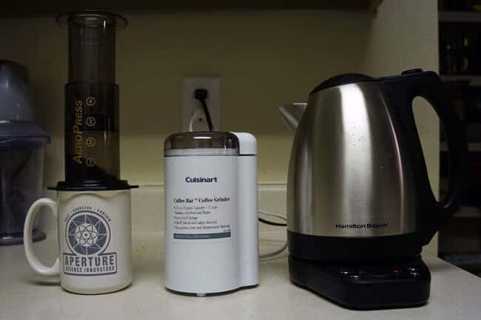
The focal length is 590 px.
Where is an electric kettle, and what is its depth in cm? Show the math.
Location: (366, 175)
Edges: (335, 299), (391, 77)
Span in pixels = sqrt((391 - 335)**2 + (299 - 77)**2) = 229 px
Physical span ~ 25.4 cm
Depth = focal length * physical span / span in pixels = 590 * 25.4 / 229 = 65.4 cm
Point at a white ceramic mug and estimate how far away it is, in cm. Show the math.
Location: (87, 240)
Edges: (75, 191), (101, 293)
Span in pixels = sqrt((101 - 75)**2 + (293 - 191)**2) = 105 px
Physical span ~ 11.6 cm
Depth = focal length * physical span / span in pixels = 590 * 11.6 / 105 = 65.2 cm
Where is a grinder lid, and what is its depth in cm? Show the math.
Location: (201, 144)
Edges: (163, 145), (238, 143)
Span in pixels = sqrt((238 - 163)**2 + (145 - 143)**2) = 75 px
Physical span ~ 8.2 cm
Depth = focal length * physical span / span in pixels = 590 * 8.2 / 75 = 64.5 cm
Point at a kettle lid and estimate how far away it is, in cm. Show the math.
Location: (342, 80)
Edges: (309, 93), (377, 79)
Span in pixels = sqrt((377 - 309)**2 + (93 - 79)**2) = 69 px
Physical span ~ 7.9 cm
Depth = focal length * physical span / span in pixels = 590 * 7.9 / 69 = 67.6 cm
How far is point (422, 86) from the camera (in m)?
0.68
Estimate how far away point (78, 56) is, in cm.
73.4
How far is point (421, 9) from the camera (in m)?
0.86
